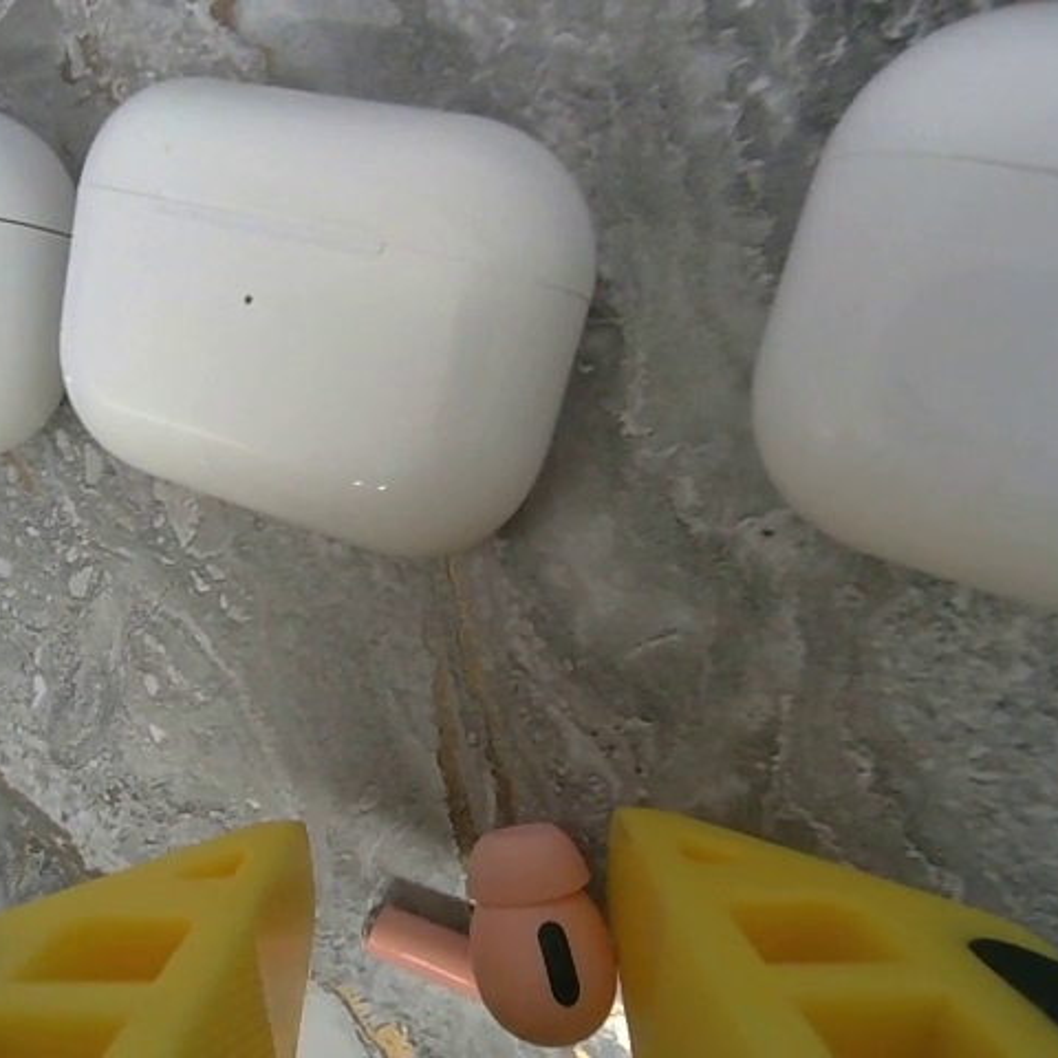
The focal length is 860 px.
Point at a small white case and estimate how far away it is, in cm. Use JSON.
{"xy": [327, 296], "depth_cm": 8.3}
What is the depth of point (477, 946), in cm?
9.4
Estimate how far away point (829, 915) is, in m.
0.070
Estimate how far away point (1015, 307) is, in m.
0.063
